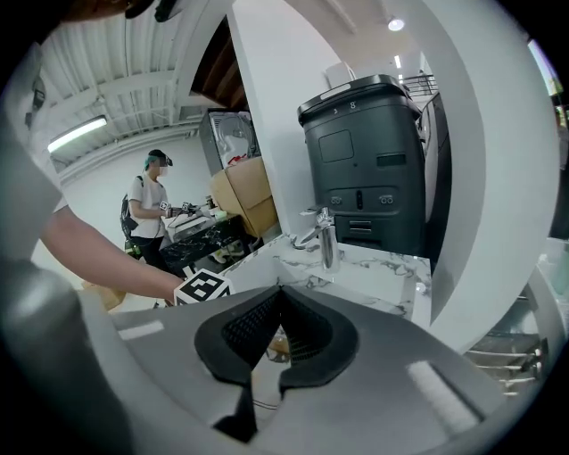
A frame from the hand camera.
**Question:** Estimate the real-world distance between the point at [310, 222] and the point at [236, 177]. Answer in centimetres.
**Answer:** 60

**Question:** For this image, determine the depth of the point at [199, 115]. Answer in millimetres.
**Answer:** 1919

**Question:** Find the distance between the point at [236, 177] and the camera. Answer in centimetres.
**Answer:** 69

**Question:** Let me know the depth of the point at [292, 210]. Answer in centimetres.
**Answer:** 85

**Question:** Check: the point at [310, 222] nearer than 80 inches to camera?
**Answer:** yes

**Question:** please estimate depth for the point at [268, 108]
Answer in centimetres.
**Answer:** 62

